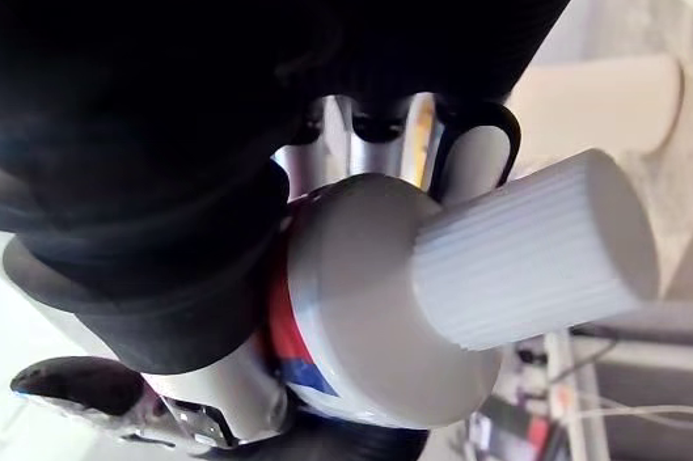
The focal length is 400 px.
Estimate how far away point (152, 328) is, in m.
0.067
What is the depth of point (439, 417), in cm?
8.4
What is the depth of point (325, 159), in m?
0.119
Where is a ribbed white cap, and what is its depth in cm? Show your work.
Location: (549, 253)
Edge pixels: (421, 307), (645, 215)
Apparent size = sqrt((645 - 421)^2 + (307 - 215)^2) = 242 px
Real size: about 4.2 cm
Distance from the camera = focal length * real size / apparent size = 400 * 4.2 / 242 = 6.9 cm
